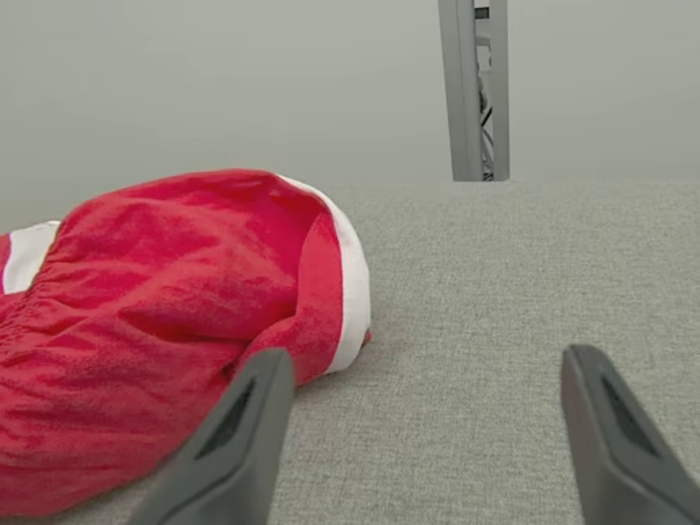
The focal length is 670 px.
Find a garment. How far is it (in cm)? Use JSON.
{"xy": [134, 334], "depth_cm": 21.1}
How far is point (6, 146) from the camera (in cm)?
80.5
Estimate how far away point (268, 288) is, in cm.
24.5
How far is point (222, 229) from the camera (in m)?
0.254
